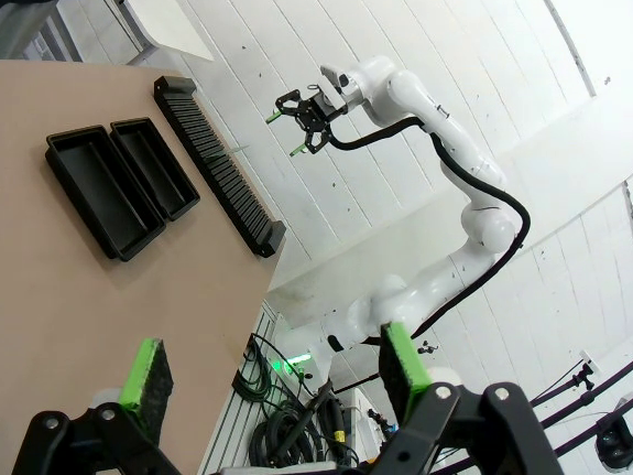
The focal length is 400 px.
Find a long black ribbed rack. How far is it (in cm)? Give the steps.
Location: (262, 233)
Edge pixels: (164, 76), (276, 252)
Size in the image = sqrt((276 - 164)**2 + (252 - 76)**2) = 209 px
Actual size ~ 47.6 cm
Distance = focal length * actual size / size in the image = 400 * 47.6 / 209 = 91.1 cm
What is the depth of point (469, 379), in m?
2.150
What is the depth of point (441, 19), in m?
1.715
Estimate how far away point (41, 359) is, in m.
0.311
